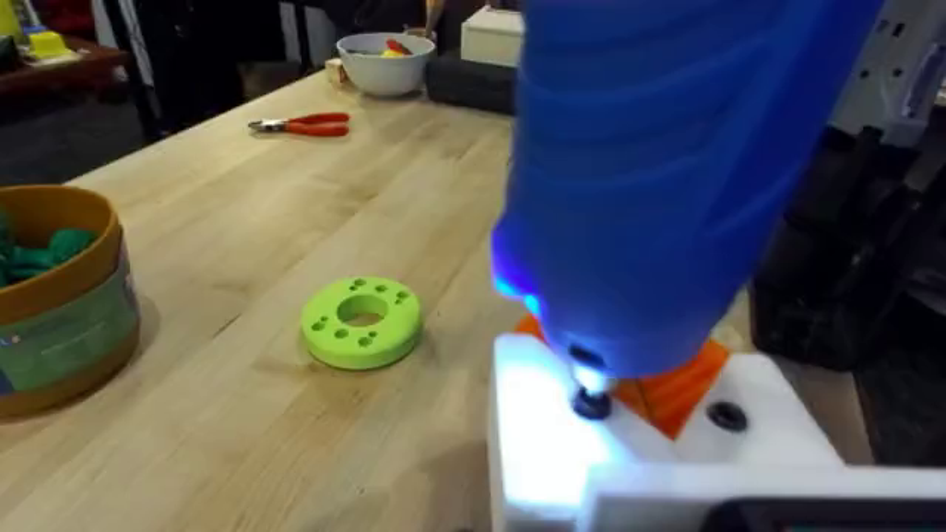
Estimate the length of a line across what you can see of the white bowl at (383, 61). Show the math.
Real size ≈ 12.3 cm
Edge pixels: (343, 65), (424, 65)
Apparent size = 424 - 343 = 81 px
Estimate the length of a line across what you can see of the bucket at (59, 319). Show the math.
Real size ≈ 14.9 cm
Edge pixels: (70, 186), (70, 401)
Apparent size = 401 - 186 = 215 px
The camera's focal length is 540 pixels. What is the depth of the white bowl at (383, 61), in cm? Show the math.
Distance from the camera = focal length · real size / apparent size = 540 · 12.3 / 81 = 82.0 cm
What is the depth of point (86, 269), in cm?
31.6
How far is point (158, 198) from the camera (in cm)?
56.8
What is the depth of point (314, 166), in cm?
64.5
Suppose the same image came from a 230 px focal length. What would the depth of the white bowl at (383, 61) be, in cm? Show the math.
Distance from the camera = focal length · real size / apparent size = 230 · 12.3 / 81 = 34.9 cm
